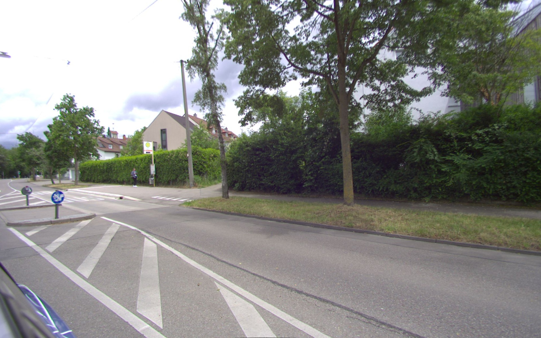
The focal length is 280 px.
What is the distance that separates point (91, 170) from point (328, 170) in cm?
3779

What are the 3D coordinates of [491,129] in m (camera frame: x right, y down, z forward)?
(7.44, -1.25, 9.30)

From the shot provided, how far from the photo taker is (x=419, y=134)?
34.6 ft

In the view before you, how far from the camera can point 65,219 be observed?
1154 cm

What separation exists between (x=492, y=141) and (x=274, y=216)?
24.4ft

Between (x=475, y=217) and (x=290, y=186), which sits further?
(x=290, y=186)

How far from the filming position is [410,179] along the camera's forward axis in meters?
10.5

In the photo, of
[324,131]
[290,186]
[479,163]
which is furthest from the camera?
[290,186]

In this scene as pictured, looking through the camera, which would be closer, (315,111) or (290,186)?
(315,111)

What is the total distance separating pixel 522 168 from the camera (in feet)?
27.4

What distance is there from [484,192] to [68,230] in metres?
13.4

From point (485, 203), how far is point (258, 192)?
1012 centimetres

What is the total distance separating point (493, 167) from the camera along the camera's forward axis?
8753 millimetres

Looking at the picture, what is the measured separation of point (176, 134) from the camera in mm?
50397

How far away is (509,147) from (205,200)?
13.1m

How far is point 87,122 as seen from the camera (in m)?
31.3

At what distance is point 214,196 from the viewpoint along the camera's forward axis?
17590 millimetres

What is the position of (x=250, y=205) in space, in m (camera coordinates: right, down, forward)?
(-0.64, 1.54, 11.84)

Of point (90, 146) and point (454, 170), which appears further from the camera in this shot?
point (90, 146)

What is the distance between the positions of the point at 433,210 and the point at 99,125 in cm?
3433

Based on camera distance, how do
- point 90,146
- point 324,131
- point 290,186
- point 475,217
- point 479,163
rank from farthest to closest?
point 90,146 → point 290,186 → point 324,131 → point 479,163 → point 475,217

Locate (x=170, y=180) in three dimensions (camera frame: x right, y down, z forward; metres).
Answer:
(-8.00, 0.97, 23.36)

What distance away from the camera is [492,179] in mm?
8864
